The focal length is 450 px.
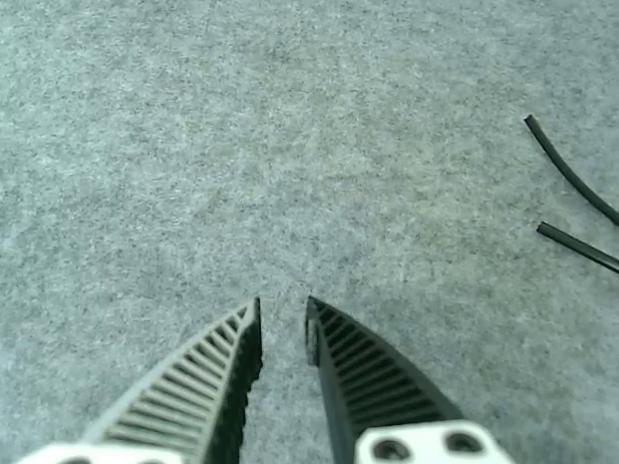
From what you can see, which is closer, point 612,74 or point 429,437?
point 429,437

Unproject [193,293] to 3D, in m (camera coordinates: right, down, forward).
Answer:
(-0.053, 0.028, 0.205)

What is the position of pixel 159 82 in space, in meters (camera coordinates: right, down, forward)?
(-0.083, -0.083, 0.252)

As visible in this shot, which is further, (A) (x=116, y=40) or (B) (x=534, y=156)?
(A) (x=116, y=40)

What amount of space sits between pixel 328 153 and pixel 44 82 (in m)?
0.163

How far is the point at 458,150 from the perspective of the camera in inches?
9.21

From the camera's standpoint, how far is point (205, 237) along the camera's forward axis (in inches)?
8.46

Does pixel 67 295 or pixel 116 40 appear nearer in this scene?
pixel 67 295

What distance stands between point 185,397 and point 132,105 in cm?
19.9

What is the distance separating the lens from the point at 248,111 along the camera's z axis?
24.4cm

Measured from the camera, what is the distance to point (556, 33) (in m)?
0.265

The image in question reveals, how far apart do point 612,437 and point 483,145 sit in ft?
0.464

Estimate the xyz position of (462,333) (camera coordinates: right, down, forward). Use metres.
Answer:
(0.067, 0.044, 0.198)

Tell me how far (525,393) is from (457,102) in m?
0.148

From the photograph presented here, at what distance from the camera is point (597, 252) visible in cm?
20.8

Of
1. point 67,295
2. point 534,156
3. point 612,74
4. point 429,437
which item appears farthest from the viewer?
point 612,74

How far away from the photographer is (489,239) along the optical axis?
215mm

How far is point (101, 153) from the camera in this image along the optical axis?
23.3 cm

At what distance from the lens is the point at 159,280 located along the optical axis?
0.679 ft

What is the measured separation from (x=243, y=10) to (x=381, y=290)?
0.616ft

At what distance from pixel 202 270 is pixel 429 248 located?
10.7cm

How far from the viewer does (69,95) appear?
248 mm

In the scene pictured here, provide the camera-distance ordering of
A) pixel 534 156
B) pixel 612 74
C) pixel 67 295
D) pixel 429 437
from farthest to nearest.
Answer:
pixel 612 74 → pixel 534 156 → pixel 67 295 → pixel 429 437
